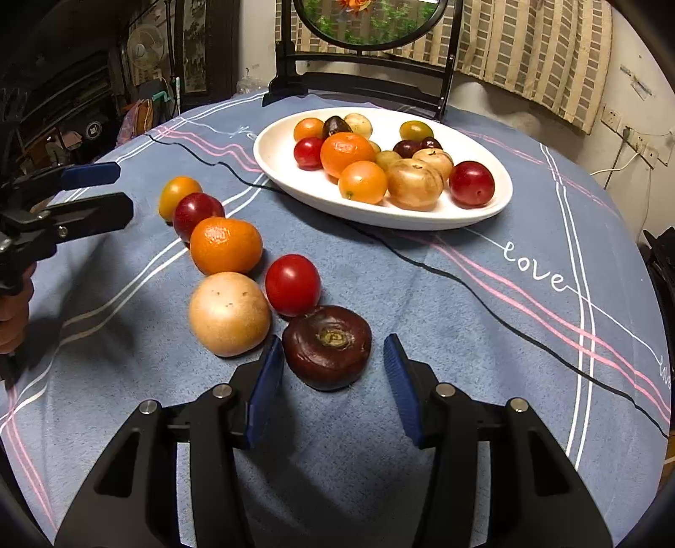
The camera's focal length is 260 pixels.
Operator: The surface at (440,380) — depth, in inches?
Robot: Close to 4.5in.
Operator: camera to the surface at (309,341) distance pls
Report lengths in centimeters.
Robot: Approximately 11.0cm.
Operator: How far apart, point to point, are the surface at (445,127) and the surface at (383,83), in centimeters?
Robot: Around 20.4cm.
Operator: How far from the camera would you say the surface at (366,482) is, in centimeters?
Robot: The depth is 8.4cm.
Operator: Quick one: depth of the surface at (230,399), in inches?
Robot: About 2.8in.
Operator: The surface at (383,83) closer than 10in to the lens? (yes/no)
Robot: No
